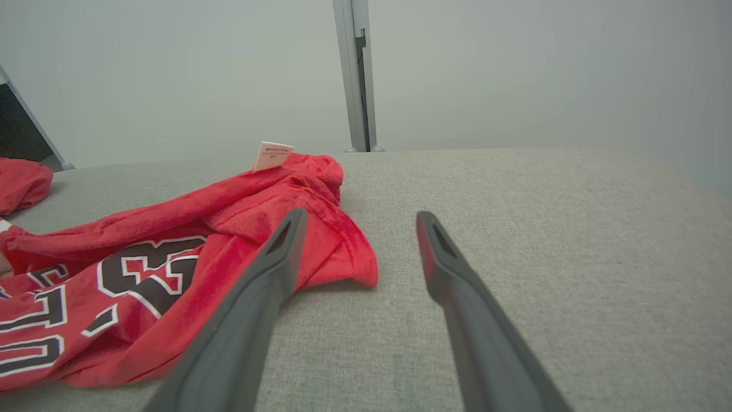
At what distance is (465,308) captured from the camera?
0.226ft

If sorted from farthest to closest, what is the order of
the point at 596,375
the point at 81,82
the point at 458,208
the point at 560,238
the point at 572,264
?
the point at 81,82, the point at 458,208, the point at 560,238, the point at 572,264, the point at 596,375

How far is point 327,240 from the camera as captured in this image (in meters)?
0.202

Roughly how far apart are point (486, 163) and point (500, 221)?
0.404 ft

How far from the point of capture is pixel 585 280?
0.610ft

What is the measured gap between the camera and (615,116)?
22.26 inches

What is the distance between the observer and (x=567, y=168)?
313 mm

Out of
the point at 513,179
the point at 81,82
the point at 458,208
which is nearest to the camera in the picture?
the point at 458,208

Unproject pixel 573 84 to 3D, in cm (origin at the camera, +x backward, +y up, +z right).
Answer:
(-54.7, 23.7, 41.8)

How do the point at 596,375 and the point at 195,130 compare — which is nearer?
the point at 596,375

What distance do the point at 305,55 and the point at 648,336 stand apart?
2.143 ft

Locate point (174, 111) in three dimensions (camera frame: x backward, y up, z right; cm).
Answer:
(-70.4, 23.5, -48.6)

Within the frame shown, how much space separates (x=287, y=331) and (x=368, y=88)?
553 millimetres

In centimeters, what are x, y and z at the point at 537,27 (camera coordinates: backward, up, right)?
(-50.3, 32.4, 31.9)

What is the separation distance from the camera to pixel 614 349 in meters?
0.148

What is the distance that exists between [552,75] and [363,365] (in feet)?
2.093

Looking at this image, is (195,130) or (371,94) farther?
(195,130)

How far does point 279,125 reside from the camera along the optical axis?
687 mm

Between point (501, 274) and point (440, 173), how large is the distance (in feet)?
0.499

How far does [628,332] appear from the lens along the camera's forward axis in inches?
6.09

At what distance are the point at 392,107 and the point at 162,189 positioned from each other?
0.467 metres

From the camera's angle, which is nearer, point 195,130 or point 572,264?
point 572,264

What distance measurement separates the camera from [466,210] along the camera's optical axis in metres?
0.257
